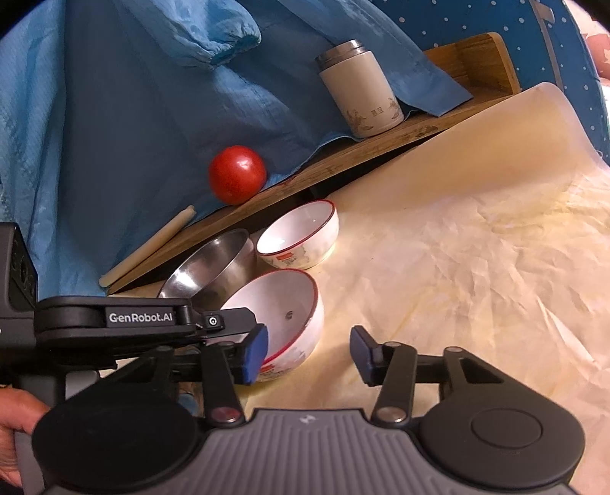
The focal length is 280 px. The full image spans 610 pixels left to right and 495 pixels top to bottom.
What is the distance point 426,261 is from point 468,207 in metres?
0.070

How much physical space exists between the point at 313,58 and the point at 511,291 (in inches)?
12.25

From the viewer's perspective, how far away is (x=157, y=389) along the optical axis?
0.061 metres

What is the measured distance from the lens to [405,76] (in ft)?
0.828

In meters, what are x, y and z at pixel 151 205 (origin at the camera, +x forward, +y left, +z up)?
(0.400, 0.255, 0.092)

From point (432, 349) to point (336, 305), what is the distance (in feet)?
0.268

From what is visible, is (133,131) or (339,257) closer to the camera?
(339,257)

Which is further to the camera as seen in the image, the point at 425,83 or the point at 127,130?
the point at 127,130

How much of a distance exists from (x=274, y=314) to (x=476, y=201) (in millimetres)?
185

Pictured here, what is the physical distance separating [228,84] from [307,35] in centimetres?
11.0

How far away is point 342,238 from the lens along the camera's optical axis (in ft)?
0.883

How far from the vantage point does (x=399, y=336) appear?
0.148 m

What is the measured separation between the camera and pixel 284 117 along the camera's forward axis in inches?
12.18

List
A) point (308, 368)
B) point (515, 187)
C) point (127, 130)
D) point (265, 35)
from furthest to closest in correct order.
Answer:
1. point (127, 130)
2. point (265, 35)
3. point (515, 187)
4. point (308, 368)

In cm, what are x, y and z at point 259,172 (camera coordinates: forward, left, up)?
(30.6, 5.6, 10.2)

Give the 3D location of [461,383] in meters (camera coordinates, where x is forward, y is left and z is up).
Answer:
(0.064, -0.042, -0.033)

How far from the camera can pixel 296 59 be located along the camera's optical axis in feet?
0.902

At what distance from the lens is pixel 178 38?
0.168 metres

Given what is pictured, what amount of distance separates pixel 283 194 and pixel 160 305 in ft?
0.664

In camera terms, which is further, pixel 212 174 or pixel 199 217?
pixel 199 217

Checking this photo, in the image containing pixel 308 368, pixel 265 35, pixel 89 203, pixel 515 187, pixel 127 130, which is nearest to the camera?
pixel 308 368

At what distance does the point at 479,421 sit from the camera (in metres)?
0.046

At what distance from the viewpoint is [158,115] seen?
12.70 inches
